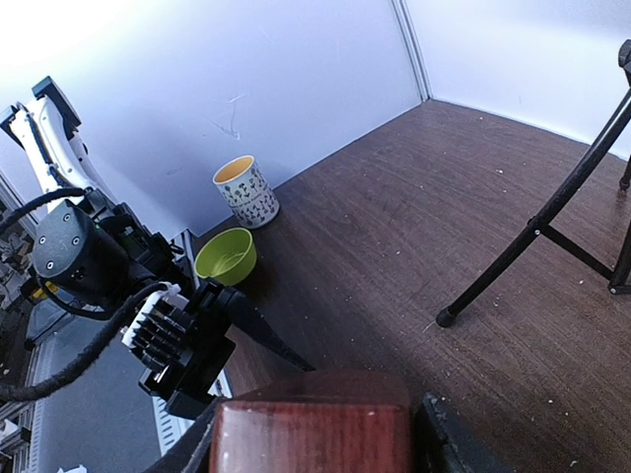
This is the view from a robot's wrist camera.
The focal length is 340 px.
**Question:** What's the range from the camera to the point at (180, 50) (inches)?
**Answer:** about 22.3in

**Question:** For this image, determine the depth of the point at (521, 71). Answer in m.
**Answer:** about 0.536m

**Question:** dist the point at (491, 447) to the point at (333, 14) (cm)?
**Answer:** about 83.3cm

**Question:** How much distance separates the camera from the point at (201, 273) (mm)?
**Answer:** about 536mm

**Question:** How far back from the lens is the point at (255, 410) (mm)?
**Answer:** about 68mm

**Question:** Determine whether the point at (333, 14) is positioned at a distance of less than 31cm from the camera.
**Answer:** nope

